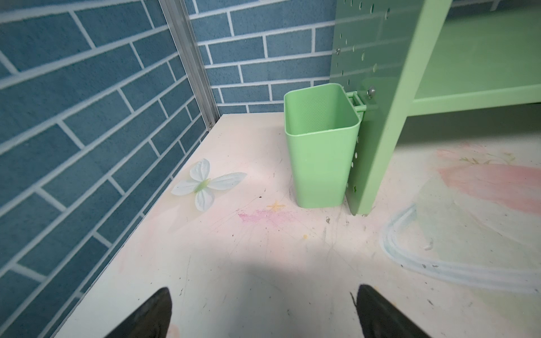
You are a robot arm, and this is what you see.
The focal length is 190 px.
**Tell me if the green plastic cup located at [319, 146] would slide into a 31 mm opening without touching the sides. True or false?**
False.

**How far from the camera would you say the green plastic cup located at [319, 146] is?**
6.5 in.

